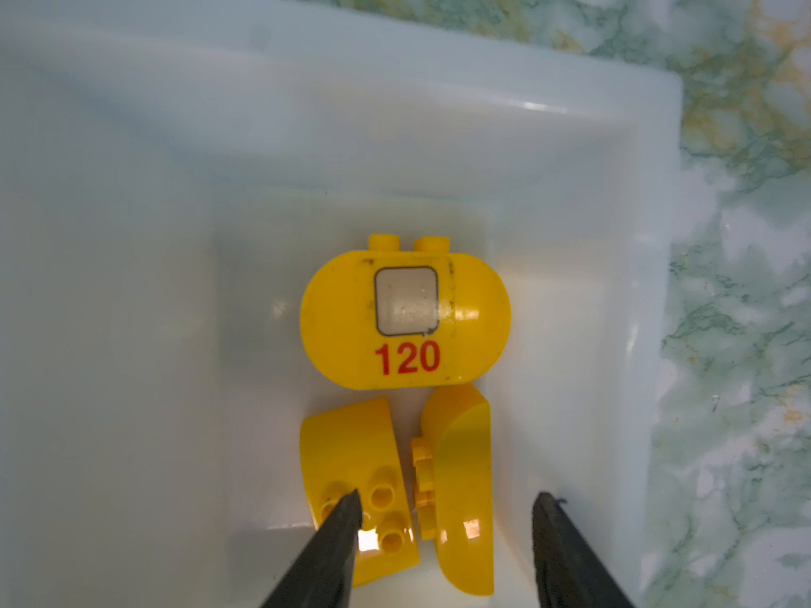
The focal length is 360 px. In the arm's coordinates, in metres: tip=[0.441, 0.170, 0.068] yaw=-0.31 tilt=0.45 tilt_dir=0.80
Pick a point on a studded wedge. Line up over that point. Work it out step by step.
Studded wedge: at (348, 441)
Where the gripper would land: (425, 471)
Gap right in the picture ≈ -0.024 m
Gap up in the picture ≈ 0.006 m
Picture right, in the arm's axes = (cos(yaw), sin(yaw)) = (cos(-0.31), sin(-0.31)) = (0.952, -0.305)
Picture up, in the arm's axes = (-sin(yaw), cos(yaw)) = (0.305, 0.952)
Move = gap right × picture right + gap up × picture up = -0.024 × (0.952, -0.305) + 0.006 × (0.305, 0.952) = (-0.021, 0.013) m
Goal = tip + move = (0.441, 0.170) + (-0.021, 0.013) = (0.420, 0.183) m
Length of the move = √((-0.021)² + 0.013²) = 0.025 m
Lined up before moving (within 0.02 m)? 0.025 ≥ 0.02, so no
